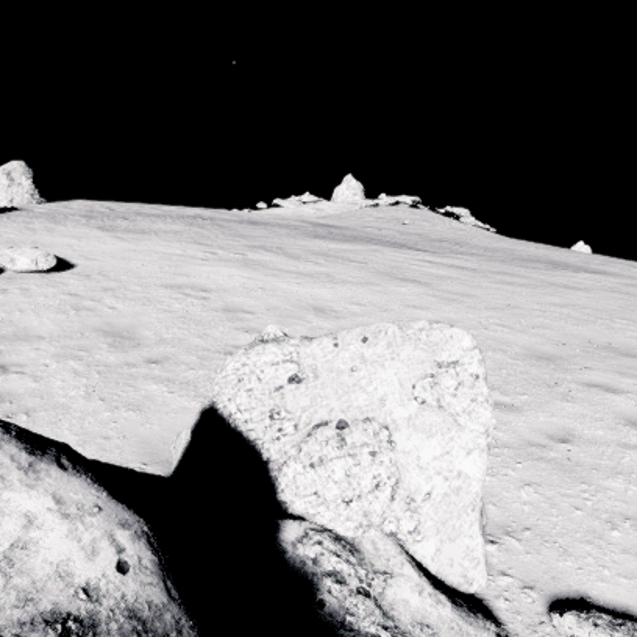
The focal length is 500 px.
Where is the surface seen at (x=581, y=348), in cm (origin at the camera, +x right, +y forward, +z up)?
(470, 985, -63)

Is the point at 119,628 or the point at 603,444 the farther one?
the point at 603,444

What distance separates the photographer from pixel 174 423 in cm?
613

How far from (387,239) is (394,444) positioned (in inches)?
739

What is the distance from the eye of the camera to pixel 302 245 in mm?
18078

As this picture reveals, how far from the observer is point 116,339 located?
844 centimetres

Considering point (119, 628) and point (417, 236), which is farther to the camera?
point (417, 236)

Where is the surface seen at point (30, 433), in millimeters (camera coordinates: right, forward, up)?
(-1169, 1849, -463)

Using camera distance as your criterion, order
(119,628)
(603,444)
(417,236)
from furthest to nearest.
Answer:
(417,236), (603,444), (119,628)

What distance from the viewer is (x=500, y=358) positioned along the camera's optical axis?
356 inches

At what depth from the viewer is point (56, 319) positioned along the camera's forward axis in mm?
9127

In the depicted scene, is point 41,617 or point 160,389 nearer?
point 41,617

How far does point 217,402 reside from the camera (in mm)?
4567

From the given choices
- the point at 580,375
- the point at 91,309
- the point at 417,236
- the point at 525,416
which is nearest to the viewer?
the point at 525,416

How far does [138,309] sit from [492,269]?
38.5 feet

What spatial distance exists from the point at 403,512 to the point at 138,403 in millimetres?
4069

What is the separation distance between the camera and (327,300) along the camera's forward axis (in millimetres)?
11558

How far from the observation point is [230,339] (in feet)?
29.0

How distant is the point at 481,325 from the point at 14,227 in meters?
16.3

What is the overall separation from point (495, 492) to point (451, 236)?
23.4 meters

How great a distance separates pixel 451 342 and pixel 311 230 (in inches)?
731

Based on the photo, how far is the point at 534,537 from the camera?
4.91 m

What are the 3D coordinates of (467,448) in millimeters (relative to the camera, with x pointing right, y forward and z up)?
(1198, 4198, -1088)
